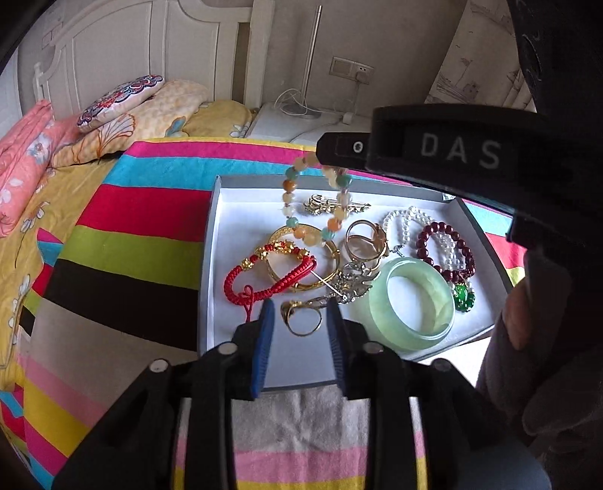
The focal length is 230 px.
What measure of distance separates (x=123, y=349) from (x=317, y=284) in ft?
0.500

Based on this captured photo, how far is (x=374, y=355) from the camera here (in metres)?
0.071

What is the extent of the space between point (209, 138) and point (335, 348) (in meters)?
0.321

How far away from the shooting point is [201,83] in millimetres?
726

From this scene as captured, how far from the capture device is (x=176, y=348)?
12.8cm

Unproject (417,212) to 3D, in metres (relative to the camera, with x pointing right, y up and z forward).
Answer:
(0.135, 0.042, 0.241)

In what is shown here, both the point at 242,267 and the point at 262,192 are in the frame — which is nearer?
the point at 242,267

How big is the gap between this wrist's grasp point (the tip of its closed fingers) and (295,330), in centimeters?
2.8

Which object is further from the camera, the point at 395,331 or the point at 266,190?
the point at 266,190

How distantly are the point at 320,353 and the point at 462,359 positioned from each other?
133mm

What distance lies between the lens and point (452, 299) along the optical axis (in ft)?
0.530

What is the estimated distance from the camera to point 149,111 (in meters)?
0.520

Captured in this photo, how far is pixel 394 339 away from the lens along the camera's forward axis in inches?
5.64

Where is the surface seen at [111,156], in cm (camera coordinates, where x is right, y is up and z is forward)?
(-59.6, 28.9, 50.7)

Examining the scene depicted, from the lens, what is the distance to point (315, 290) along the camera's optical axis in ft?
0.549

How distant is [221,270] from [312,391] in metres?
0.106

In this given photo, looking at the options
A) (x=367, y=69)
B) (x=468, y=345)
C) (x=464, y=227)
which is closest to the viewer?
(x=468, y=345)

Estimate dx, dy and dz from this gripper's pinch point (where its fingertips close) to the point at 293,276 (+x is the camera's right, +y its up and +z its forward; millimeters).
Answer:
(-5, 15, 26)

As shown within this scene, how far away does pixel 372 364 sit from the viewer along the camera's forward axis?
6.9 centimetres

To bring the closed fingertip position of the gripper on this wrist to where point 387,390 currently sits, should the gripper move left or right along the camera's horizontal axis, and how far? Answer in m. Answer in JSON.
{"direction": "right", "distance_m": 0.026}

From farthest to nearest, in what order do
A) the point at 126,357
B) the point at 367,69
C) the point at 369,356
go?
the point at 367,69 > the point at 126,357 > the point at 369,356

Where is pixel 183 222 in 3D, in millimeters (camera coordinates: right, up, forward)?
(-107, 23, 193)

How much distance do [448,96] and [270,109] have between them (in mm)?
656

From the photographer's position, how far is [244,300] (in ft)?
0.495

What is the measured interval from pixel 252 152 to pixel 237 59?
76.6 cm

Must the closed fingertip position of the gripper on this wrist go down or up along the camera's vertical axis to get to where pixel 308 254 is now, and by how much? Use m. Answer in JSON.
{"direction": "up", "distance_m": 0.030}
